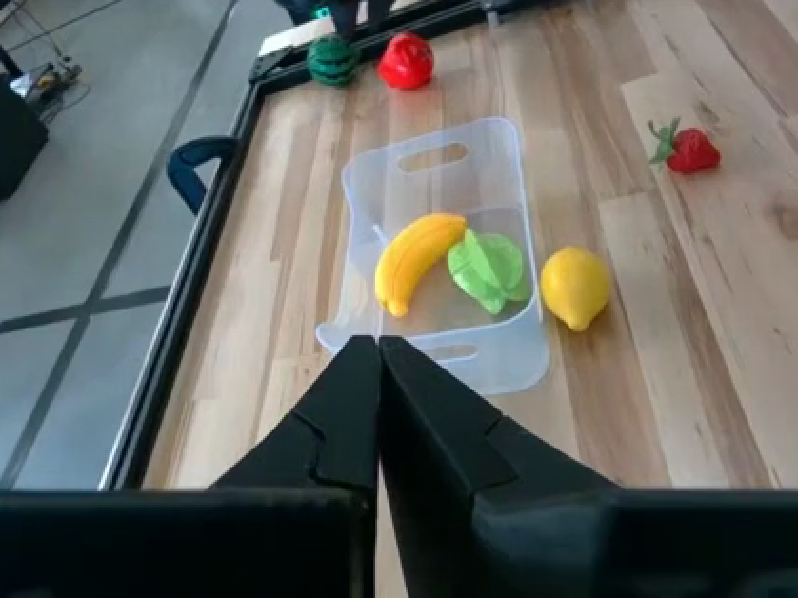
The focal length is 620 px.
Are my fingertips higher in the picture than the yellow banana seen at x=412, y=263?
No
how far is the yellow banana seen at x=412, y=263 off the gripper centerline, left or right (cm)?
Right 5.0 cm
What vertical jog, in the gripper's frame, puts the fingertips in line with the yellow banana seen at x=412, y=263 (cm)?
Down 10.5 cm
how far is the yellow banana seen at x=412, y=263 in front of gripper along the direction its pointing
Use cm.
34.0 cm
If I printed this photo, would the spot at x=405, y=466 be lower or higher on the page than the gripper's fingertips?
Lower
